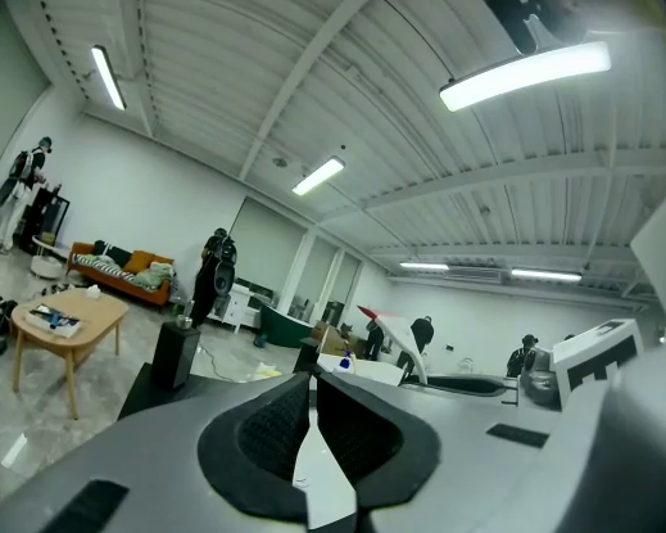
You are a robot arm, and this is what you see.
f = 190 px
For this image, determine the depth of the surface at (381, 230).
~3.98 metres.
Need depth of the surface at (403, 257) from the camera.
~4.41 metres.
how far apart the surface at (403, 257) and the surface at (223, 207)
~3.98 metres.
depth from camera for the surface at (223, 207)
~3.33 metres.
Next: the surface at (140, 224) or the surface at (436, 149), which is closer to the camera?
The surface at (436, 149).
Give me the depth of the surface at (300, 111).
~1.83 metres.
Estimate depth: the surface at (475, 244).
~3.15 metres.
